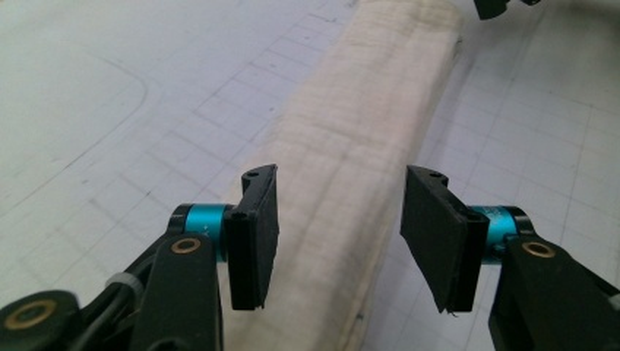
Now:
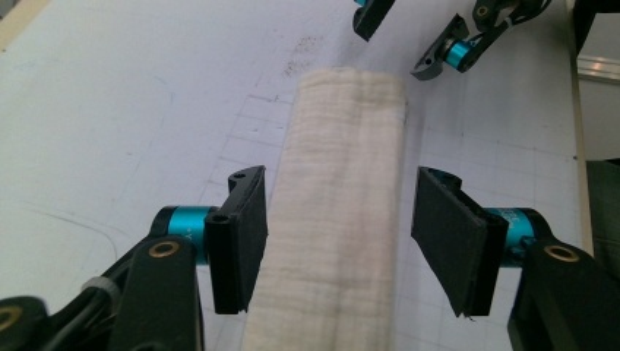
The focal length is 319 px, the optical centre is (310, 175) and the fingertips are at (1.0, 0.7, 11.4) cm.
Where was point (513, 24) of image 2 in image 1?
out of view
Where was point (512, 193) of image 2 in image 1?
[552, 158]
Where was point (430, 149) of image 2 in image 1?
[469, 97]
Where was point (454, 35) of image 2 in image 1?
out of view
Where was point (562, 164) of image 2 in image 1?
[619, 129]
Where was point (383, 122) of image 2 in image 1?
[433, 47]
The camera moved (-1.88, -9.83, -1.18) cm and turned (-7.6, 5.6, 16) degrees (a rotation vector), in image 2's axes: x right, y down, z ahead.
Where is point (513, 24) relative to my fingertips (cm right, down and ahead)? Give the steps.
In image 1: out of view, so can't triangulate
Depth by eye ~ 19.6 cm
Right of the camera ~ 12.7 cm
Down from the camera ~ -9.4 cm
From the fingertips = (right, down, depth) - fingertips = (12.7, -9.4, 19.6) - (1.0, 0.7, 11.4) = (11.7, -10.1, 8.2) cm
Would closing now pinch that exact spot? no
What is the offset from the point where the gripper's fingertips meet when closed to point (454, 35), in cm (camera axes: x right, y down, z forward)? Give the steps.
In image 1: out of view, so can't triangulate
Depth by eye ~ 19.3 cm
Right of the camera ~ 8.8 cm
Down from the camera ~ -8.6 cm
From the fingertips = (right, down, depth) - fingertips = (8.8, -8.6, 19.3) - (1.0, 0.7, 11.4) = (7.8, -9.3, 7.9) cm
Would closing now pinch that exact spot? no
